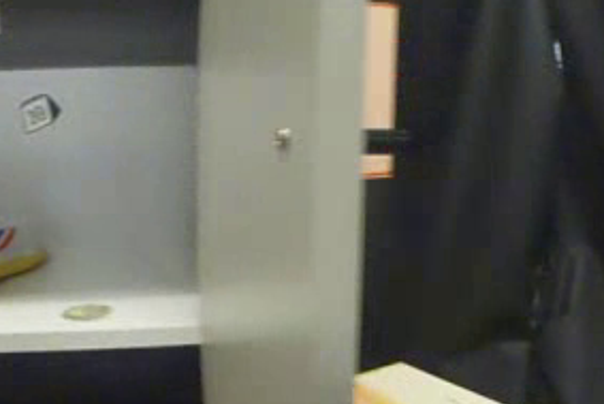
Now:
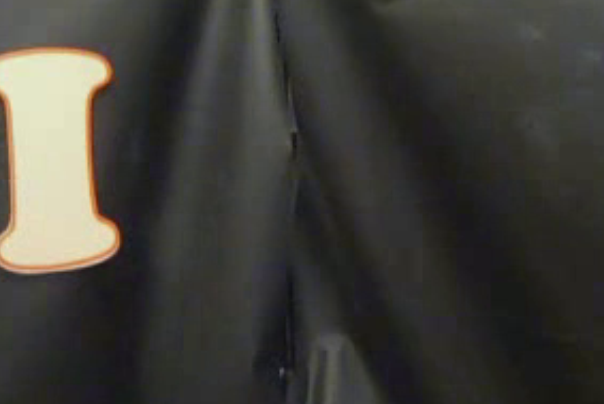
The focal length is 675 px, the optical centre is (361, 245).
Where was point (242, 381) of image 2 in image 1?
[508, 276]
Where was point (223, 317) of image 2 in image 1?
[498, 228]
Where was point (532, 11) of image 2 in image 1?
out of view
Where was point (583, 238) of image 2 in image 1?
out of view
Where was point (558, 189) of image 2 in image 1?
out of view
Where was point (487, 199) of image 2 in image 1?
out of view
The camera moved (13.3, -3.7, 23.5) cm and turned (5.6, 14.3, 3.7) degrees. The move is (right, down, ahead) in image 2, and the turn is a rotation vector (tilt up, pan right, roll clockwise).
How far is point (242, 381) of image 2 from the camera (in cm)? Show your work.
Same point in image 1: (508, 276)
Lens distortion: too large to triangulate
Estimated depth: about 89.4 cm
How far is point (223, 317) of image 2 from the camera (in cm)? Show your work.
Same point in image 1: (498, 228)
Lens distortion: too large to triangulate
Estimated depth: about 88.6 cm
